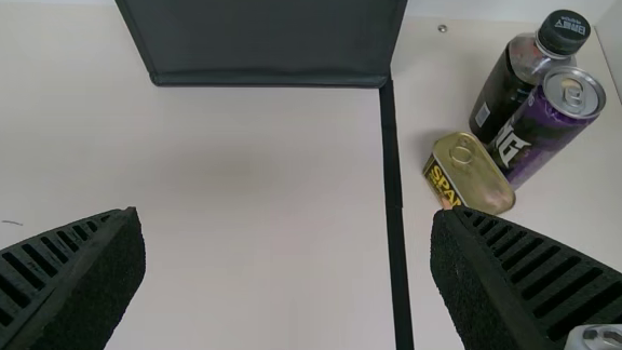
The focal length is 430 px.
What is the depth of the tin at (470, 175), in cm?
44.3
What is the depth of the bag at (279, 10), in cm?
43.0
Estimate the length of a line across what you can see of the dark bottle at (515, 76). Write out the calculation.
True size ≈ 16.2 cm
Endpoints: (468, 120), (582, 16)
Size in the image = sqrt((582 - 468)^2 + (120 - 16)^2) = 154 px
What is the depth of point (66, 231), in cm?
9.7
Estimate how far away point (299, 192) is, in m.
0.473
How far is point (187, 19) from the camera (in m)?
0.423
